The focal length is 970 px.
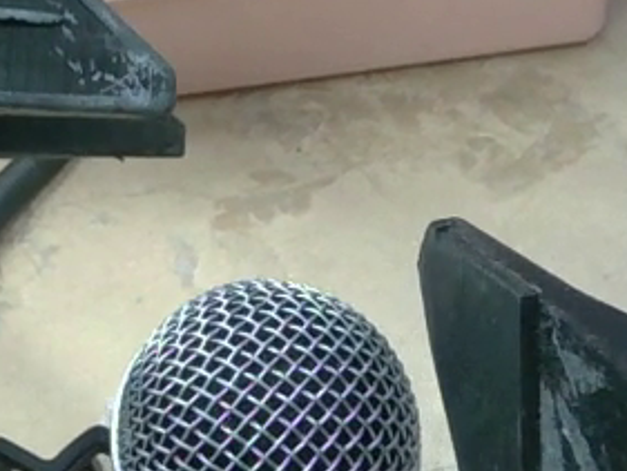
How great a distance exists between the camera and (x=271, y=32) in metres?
0.565

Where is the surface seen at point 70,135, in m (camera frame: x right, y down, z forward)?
(-0.086, -0.035, 0.333)

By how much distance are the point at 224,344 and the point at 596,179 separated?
1.323 feet

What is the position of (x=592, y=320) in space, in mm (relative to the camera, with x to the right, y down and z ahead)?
(28, 8, 106)

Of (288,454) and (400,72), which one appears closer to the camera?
(288,454)

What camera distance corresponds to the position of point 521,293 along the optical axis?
0.113 meters

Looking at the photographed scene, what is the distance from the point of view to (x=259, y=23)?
0.557m

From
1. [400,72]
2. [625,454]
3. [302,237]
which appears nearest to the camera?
[625,454]

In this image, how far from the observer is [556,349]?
10.0 centimetres

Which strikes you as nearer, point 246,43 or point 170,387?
point 170,387

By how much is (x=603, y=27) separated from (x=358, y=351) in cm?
47.9

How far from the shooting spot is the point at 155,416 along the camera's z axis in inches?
5.82

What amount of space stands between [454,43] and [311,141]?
0.101 m

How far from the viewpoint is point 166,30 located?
563mm

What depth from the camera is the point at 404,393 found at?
6.17 inches

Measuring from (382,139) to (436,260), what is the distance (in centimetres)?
42.8

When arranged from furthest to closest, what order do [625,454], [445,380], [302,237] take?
[302,237] → [445,380] → [625,454]

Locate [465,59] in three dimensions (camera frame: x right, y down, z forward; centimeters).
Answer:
(9.0, -10.7, 59.2)

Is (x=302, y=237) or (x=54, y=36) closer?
(x=54, y=36)

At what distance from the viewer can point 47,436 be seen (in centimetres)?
49.3

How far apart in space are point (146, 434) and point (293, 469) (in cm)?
2.3

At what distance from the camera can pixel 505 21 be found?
0.554 metres

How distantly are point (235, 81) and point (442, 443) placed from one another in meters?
0.268
